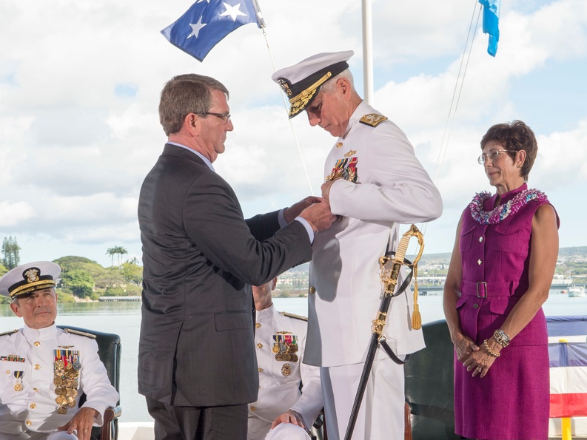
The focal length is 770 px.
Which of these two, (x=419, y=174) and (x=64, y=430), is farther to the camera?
(x=64, y=430)

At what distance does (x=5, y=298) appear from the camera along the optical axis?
3453 millimetres

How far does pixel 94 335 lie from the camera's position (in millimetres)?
3367

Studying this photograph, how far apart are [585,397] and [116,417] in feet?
8.99

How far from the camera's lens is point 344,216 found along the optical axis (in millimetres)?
2053

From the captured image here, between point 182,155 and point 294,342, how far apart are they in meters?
1.37

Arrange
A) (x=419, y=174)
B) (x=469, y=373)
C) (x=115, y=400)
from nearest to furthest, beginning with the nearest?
1. (x=419, y=174)
2. (x=469, y=373)
3. (x=115, y=400)

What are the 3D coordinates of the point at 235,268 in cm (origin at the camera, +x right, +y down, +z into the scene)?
(-14, 12, 189)

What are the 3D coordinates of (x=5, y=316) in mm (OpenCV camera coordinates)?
(-1578, 528, 4296)

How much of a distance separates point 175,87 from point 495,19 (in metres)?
2.95

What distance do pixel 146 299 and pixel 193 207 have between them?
12.7 inches

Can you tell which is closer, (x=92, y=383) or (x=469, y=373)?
(x=469, y=373)

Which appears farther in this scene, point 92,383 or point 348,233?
point 92,383

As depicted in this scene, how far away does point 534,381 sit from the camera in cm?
250

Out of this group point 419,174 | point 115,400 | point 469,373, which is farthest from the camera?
point 115,400

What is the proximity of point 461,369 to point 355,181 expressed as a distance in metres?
0.98

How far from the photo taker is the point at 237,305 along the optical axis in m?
1.97

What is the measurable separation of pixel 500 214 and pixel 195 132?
114 centimetres

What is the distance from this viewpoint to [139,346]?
81.0 inches

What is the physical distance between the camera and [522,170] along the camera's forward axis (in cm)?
269

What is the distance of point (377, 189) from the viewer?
189cm

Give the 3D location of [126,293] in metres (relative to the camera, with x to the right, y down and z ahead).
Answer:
(-0.99, 0.44, 4.64)

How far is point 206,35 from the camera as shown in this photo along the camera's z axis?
4632 millimetres
